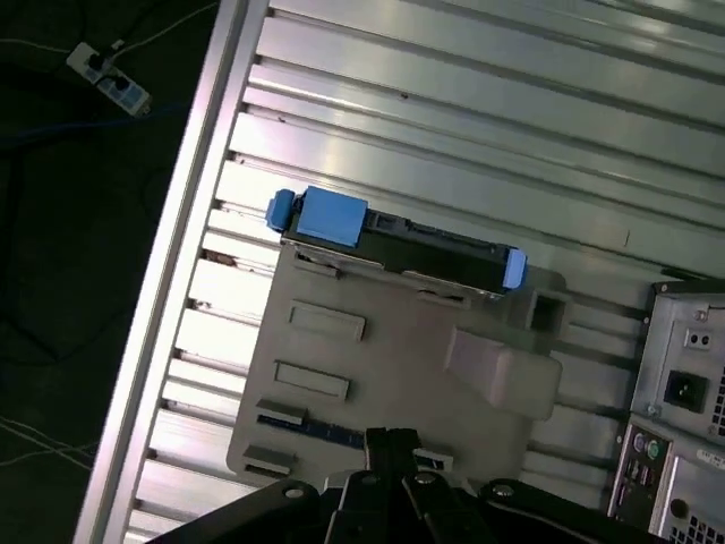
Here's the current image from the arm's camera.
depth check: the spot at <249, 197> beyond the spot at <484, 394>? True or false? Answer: True.
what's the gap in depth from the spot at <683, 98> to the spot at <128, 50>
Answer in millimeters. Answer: 829 millimetres.
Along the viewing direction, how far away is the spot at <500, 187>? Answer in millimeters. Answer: 351 millimetres.
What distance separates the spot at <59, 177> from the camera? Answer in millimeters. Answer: 1165 millimetres.
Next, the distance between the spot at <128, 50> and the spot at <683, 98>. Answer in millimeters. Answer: 1287 millimetres.
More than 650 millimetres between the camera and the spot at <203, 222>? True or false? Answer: False.
